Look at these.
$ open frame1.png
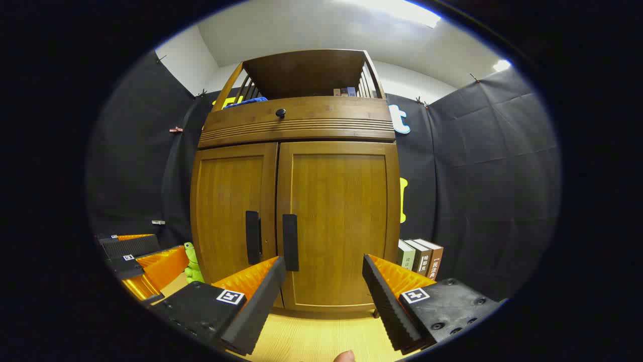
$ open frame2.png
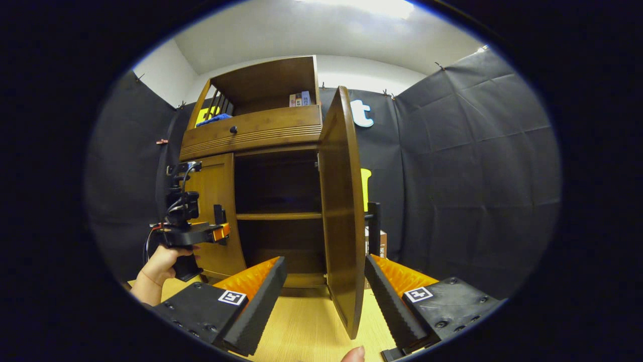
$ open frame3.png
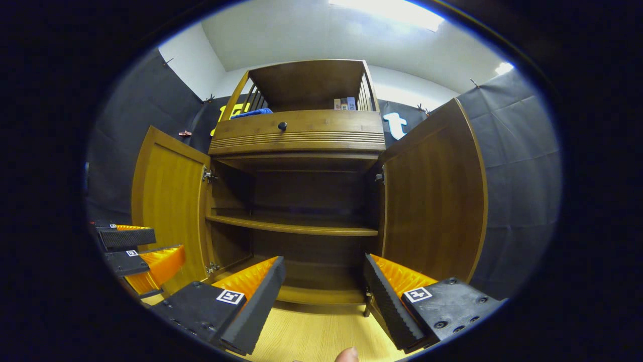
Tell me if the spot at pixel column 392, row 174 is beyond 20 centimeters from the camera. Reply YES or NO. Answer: YES
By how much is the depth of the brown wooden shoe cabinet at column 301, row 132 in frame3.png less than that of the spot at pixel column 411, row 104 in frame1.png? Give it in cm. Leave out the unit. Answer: 64.7
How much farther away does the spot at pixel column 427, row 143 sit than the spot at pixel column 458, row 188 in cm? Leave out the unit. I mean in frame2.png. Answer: 22.8
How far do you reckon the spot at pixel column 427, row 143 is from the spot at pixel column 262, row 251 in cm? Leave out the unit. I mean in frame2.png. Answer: 127.1
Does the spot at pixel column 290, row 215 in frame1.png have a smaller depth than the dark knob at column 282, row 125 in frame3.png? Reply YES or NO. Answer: YES
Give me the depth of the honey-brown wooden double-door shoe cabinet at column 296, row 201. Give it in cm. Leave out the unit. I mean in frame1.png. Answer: 34.3
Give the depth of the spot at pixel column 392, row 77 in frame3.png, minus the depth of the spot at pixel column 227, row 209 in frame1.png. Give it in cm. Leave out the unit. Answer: 93.7
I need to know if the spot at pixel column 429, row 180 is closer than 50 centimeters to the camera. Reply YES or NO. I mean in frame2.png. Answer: NO
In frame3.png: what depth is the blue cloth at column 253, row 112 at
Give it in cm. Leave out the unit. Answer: 49.9
